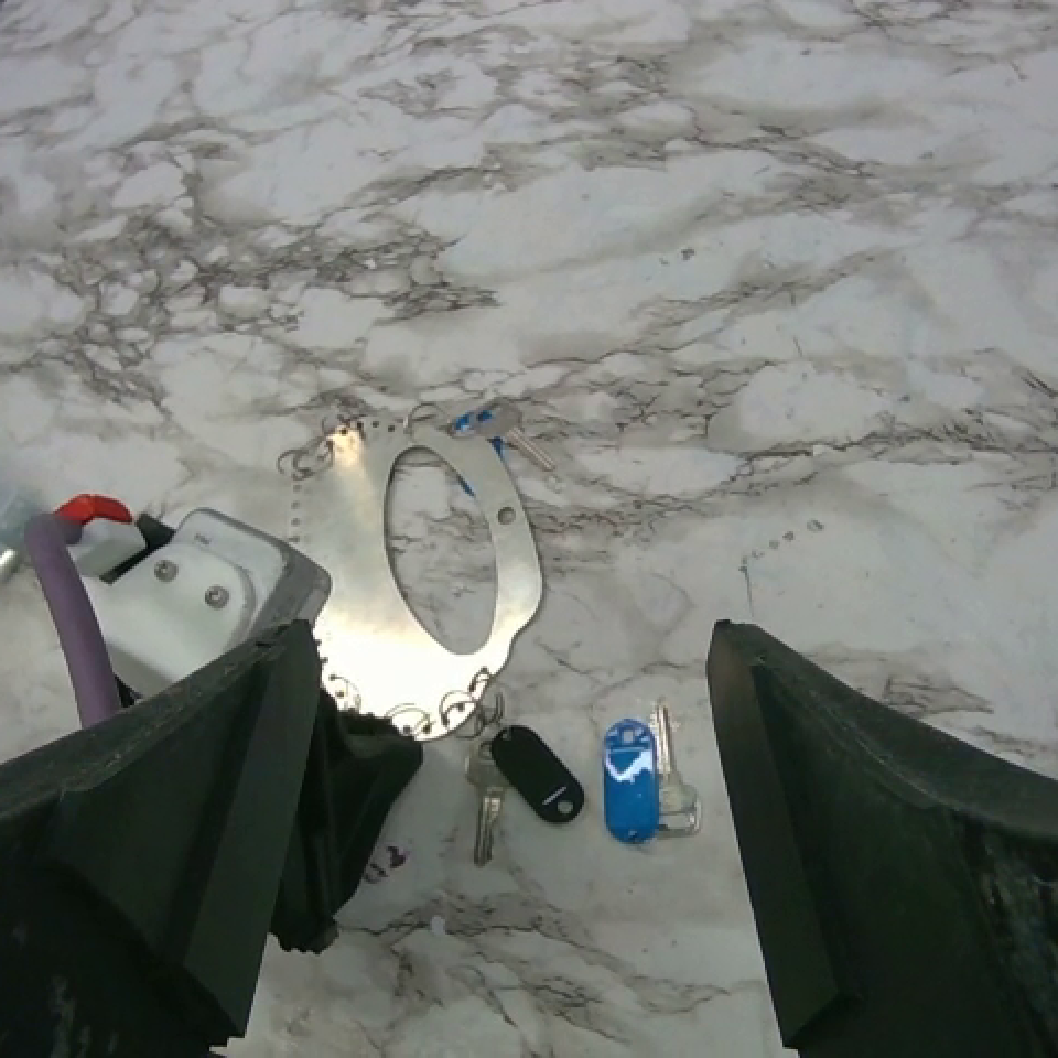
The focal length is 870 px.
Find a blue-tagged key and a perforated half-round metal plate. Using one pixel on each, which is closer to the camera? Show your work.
Blue-tagged key: pixel (631, 761), depth ≈ 35.6 cm
Perforated half-round metal plate: pixel (386, 671), depth ≈ 40.3 cm
Depths: 35.6 < 40.3
Closer to the camera: blue-tagged key
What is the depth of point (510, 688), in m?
0.385
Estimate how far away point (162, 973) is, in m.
0.091
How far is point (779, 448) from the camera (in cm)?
39.8
